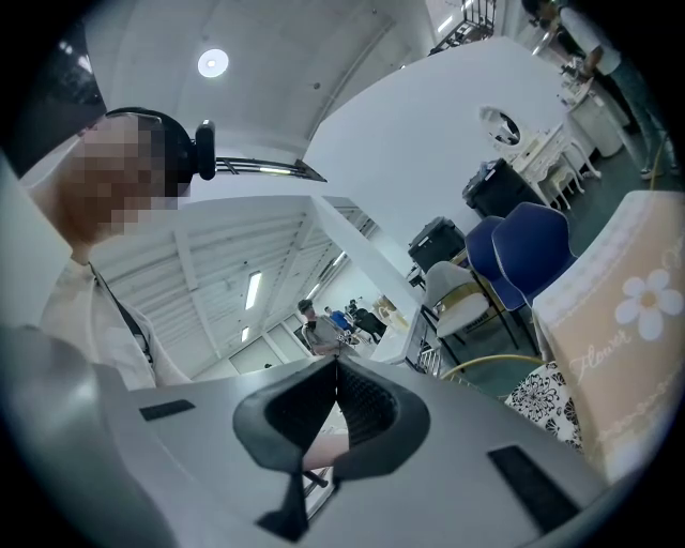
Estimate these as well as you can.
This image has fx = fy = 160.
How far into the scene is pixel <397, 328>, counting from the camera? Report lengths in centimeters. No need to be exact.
Depth: 139 cm.

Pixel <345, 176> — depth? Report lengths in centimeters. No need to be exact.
Close to 236 cm.

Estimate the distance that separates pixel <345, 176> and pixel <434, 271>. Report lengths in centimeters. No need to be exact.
Roughly 206 cm.

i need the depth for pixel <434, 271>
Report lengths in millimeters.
Pixel <434, 271> sits about 1265 mm away.

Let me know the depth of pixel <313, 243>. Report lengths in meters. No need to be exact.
Maybe 3.05 m.

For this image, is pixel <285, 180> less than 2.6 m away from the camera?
yep

